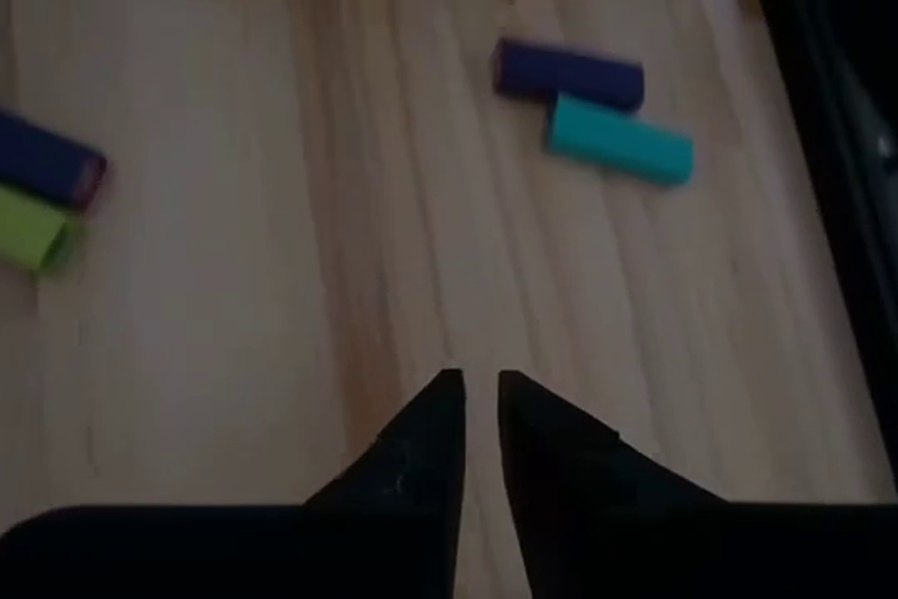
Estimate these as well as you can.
Q: Between saying the teal oblong plastic block at (594, 133) is on the photo's right and saying it is on the photo's left, which is the mistake, the first or the second?
Options: the first | the second
A: the second
Q: If a hook dragged the teal oblong plastic block at (594, 133) horizontally until it lined up with the picture's centre, would it move right or left?
Options: left | right
A: left
